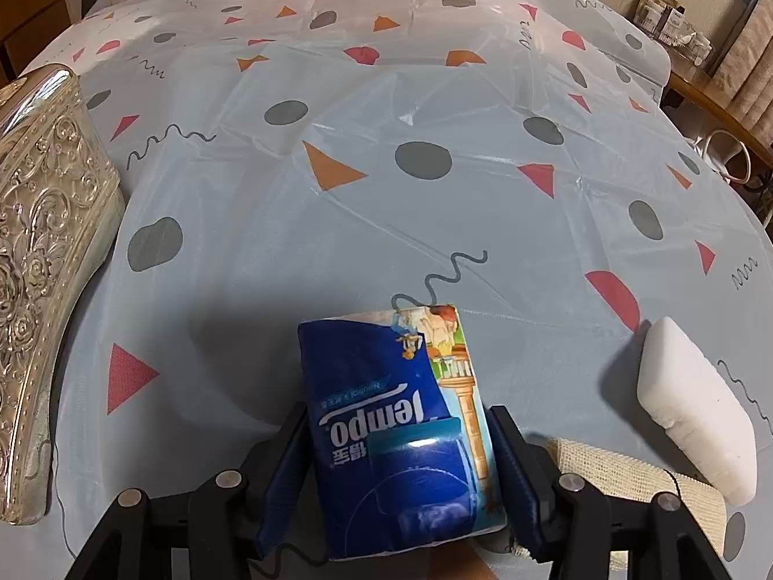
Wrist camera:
**Judging by the image, how wide do you think the blue tissue pack is?**
Approx. 4.9 centimetres

**Tell me the distance between the camera and the white sponge.**
Approx. 10.5 centimetres

**the depth at the blue tissue pack?**
Approx. 8.4 centimetres

